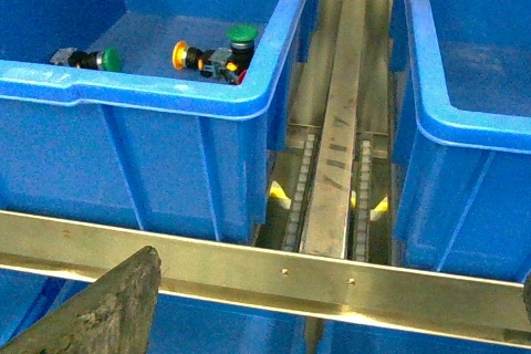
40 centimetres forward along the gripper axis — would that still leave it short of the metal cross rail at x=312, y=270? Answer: No
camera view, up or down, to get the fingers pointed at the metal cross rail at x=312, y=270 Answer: Down
